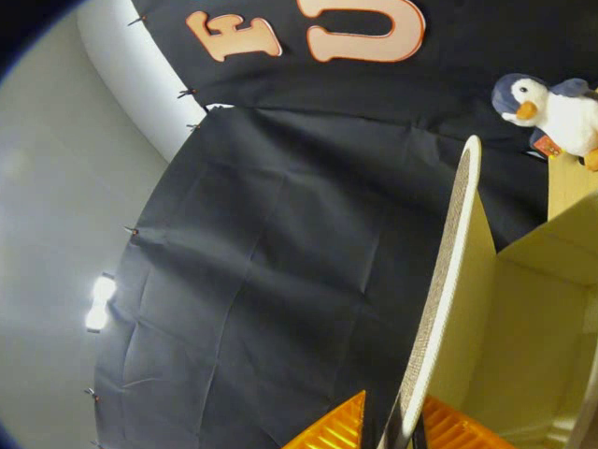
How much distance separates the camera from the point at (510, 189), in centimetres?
From the lens, the point at (510, 189) is about 76.0 cm away.
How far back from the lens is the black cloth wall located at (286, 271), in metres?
The black cloth wall located at (286, 271) lies at roughly 0.888 m from the camera.
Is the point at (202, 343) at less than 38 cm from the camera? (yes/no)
No
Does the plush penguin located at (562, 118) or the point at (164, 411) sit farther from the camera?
For the plush penguin located at (562, 118) versus the point at (164, 411), the deeper object is the point at (164, 411).
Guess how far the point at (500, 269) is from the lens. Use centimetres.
From the lens, the point at (500, 269) is about 28.3 cm away.
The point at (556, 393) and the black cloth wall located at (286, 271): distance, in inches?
The distance separating the point at (556, 393) and the black cloth wall located at (286, 271) is roughly 29.8 in.
